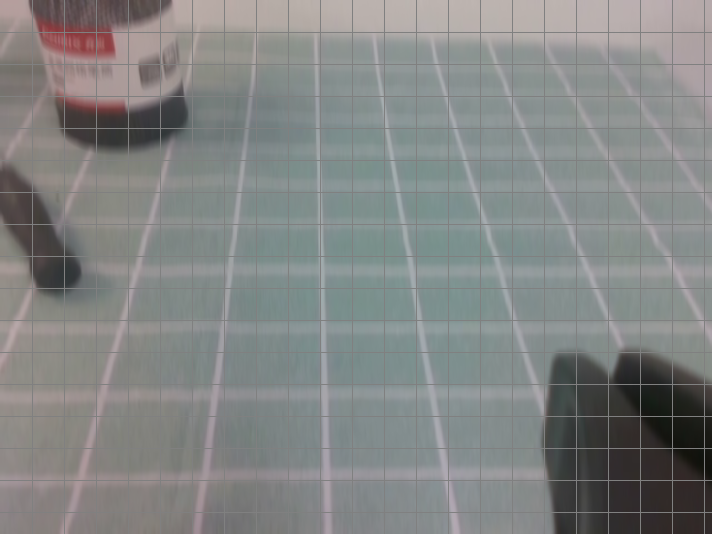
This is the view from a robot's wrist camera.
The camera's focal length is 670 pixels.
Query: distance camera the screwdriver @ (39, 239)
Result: The camera is separated from the screwdriver @ (39, 239) by 34.4 cm.
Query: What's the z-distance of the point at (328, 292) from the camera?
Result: Seen from the camera, the point at (328, 292) lies at a depth of 36.2 cm.
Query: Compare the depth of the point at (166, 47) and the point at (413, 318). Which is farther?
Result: Of the point at (166, 47) and the point at (413, 318), the camera is farther from the point at (166, 47).
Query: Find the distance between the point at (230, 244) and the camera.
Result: Judging by eye, the point at (230, 244) is 38.4 cm from the camera.
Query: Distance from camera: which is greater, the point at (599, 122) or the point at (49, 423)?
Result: Given the point at (599, 122) and the point at (49, 423), the farther one from the lens is the point at (599, 122).
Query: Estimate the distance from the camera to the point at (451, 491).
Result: Along the camera's viewing axis, the point at (451, 491) is 28.1 cm out.
